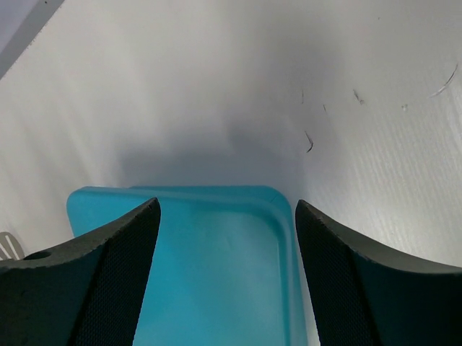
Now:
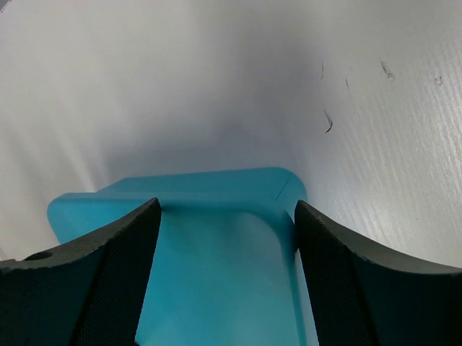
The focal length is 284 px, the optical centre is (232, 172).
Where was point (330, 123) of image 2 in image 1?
[311, 143]
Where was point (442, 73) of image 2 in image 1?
[407, 101]
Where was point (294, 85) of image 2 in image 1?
[277, 109]
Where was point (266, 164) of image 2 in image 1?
[255, 179]
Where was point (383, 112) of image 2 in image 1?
[357, 135]
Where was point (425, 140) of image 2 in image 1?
[396, 161]
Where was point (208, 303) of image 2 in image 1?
[197, 303]
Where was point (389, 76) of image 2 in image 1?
[361, 102]
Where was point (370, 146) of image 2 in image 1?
[347, 165]
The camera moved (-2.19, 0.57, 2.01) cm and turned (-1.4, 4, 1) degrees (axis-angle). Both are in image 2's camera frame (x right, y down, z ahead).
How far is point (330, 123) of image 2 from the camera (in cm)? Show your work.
Match in image 1: (311, 143)
Lens distortion: small
With the camera's turn undone = (311, 143) rotated by (1.4, -4, -1) degrees = (290, 135)
Parallax in x = 290 − 330 = -40 px
Pixels from centre = 290 − 232 = 58 px
Depth = (focal length × move right − pixels from centre × move ahead) ÷ parallax = (284 × (-2.19) − 58 × 2.01) ÷ (-40) = (-621.96 − 116.58) ÷ (-40) = -738.54 ÷ (-40) = 18.5 cm
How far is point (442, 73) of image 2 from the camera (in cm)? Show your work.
Match in image 1: (407, 101)
Lens distortion: small
With the camera's turn undone = (407, 101) rotated by (1.4, -4, -1) degrees = (380, 94)
Parallax in x = 380 − 442 = -62 px
Pixels from centre = 380 − 232 = 148 px
Depth = (focal length × move right − pixels from centre × move ahead) ÷ parallax = (284 × (-2.19) − 148 × 2.01) ÷ (-62) = (-621.96 − 297.48) ÷ (-62) = -919.44 ÷ (-62) = 14.8 cm
